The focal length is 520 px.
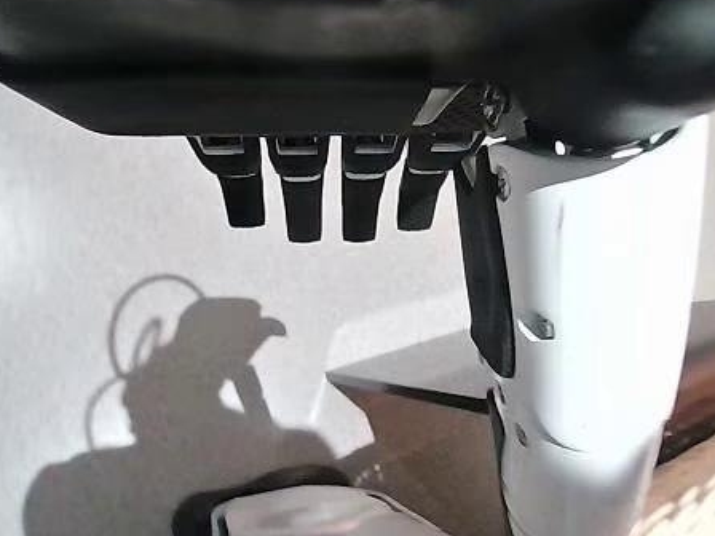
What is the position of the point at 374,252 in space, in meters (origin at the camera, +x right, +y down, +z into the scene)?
(0.019, -0.018, 0.627)

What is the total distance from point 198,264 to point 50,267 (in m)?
0.143

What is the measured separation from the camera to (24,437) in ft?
1.518

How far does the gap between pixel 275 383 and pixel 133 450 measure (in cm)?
15.0

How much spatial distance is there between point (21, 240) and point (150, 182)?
139 millimetres

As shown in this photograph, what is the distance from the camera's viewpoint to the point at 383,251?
2.072 ft

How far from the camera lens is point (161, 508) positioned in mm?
484

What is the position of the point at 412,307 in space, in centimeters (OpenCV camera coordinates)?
(6.5, 4.7, 62.5)

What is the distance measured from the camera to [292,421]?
21.43 inches

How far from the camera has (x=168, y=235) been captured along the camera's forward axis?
0.554 meters

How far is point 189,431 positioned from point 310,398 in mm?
128

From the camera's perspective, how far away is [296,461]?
1.752ft

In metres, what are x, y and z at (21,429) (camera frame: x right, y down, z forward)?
(-0.308, 0.148, 0.463)

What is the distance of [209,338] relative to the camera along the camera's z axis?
21.23 inches

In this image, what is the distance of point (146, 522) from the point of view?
47.6 centimetres

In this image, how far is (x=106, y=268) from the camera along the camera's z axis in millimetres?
524

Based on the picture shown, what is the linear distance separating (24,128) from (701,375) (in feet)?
2.079

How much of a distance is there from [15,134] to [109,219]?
0.423ft
